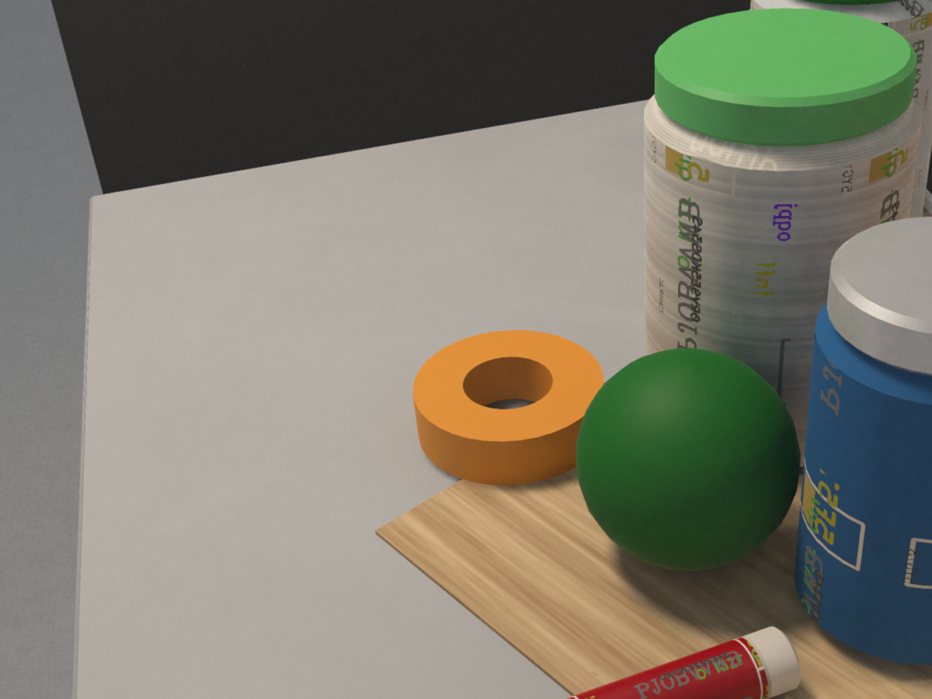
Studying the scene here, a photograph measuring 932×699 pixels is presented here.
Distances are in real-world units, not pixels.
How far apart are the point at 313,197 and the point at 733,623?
33.9 cm

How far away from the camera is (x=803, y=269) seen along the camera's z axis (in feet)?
1.23

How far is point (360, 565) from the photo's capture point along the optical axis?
406mm

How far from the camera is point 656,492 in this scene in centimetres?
35.2

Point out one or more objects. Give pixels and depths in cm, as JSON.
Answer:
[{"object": "ball", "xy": [687, 459], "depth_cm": 34.9}]

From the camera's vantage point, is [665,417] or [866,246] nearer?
[866,246]

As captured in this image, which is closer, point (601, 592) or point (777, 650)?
point (777, 650)

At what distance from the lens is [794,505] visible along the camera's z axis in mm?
410

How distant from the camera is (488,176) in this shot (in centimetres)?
63.2

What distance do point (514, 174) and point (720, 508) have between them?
314mm

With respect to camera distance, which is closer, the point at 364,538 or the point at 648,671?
the point at 648,671

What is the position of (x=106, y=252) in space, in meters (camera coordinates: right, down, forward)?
(-0.170, -0.046, 0.599)

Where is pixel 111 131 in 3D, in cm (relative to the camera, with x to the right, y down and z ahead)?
(-22.2, -13.6, 79.1)

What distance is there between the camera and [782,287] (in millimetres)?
380

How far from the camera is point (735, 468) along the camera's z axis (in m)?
0.35

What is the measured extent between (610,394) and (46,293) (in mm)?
1771

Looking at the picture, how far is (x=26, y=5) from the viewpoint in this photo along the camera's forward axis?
3262 millimetres

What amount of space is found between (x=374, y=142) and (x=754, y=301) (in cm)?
49.1
